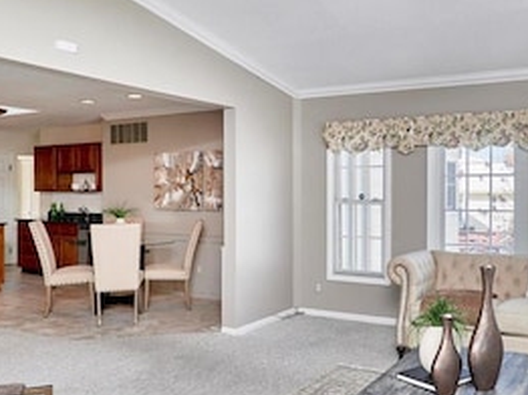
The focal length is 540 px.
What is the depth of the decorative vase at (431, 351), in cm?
252.9
